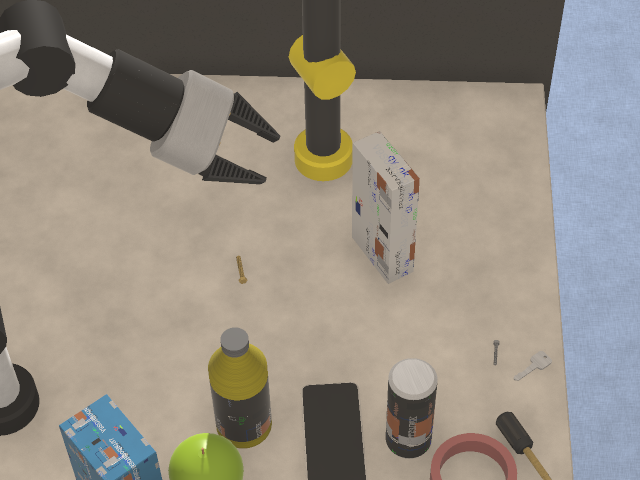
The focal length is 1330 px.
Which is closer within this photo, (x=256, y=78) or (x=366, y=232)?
(x=366, y=232)

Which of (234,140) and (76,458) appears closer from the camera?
(76,458)

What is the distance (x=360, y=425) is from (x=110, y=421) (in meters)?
0.318

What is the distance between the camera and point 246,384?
4.708ft

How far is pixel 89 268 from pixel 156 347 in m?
0.155

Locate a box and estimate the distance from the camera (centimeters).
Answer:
(384, 206), 157.7 centimeters

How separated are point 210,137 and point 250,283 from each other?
1.272 ft

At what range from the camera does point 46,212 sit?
1.759 meters

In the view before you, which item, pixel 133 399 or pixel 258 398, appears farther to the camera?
pixel 133 399

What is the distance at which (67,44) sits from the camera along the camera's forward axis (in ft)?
4.173

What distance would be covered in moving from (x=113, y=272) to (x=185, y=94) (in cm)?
43.6

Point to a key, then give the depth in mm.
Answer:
(536,363), 1595 mm

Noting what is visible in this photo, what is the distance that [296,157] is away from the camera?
1.779 m

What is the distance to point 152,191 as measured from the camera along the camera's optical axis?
70.04 inches

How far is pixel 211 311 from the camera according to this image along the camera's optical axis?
5.426 feet

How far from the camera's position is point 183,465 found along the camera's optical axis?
1.439 meters

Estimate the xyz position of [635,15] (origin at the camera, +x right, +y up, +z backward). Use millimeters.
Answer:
(737, 524, -3104)

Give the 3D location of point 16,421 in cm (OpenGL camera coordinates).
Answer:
(-35.0, -20.9, -153.1)

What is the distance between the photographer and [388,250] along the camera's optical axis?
1.626 metres
